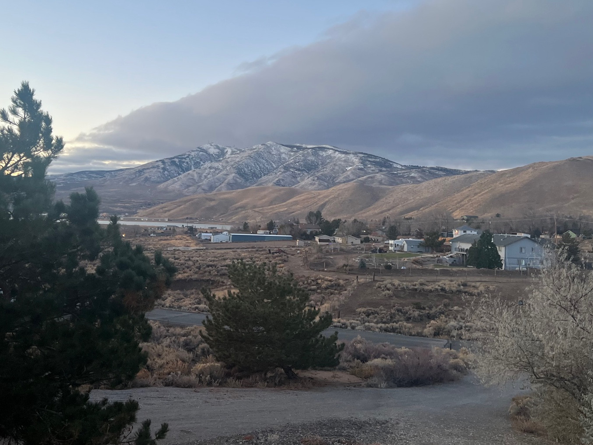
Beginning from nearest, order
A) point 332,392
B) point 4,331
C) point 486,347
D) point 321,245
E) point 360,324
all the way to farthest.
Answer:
point 4,331 < point 486,347 < point 332,392 < point 360,324 < point 321,245

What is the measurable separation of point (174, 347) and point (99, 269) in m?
16.6

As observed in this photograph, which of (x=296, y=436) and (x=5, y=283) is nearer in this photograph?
(x=5, y=283)

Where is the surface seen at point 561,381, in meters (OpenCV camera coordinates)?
(5.75, 3.45, 13.20)

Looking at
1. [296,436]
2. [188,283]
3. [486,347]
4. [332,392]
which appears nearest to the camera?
[296,436]

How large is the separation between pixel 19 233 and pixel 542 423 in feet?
41.4

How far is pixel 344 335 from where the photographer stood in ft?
105

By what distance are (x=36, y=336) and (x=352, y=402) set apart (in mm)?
11908

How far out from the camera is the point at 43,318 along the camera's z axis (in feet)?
21.0

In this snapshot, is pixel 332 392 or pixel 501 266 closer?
pixel 332 392

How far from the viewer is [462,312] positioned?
132ft

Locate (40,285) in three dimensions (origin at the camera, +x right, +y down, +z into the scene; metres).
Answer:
(-3.10, 0.77, 6.71)

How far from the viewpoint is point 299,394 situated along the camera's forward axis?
17.4m

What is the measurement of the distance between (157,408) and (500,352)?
26.6 ft

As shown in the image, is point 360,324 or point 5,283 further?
point 360,324

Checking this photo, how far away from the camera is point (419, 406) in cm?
1682

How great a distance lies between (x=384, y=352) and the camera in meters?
25.5

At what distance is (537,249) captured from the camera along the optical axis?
5849 centimetres

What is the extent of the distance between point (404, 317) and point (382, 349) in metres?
14.7

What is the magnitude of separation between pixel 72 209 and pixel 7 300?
53.8 inches

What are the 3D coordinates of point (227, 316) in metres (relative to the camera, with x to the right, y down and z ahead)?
(-2.34, 3.16, 19.27)

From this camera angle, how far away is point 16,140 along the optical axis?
23.9 ft

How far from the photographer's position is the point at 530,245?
197ft
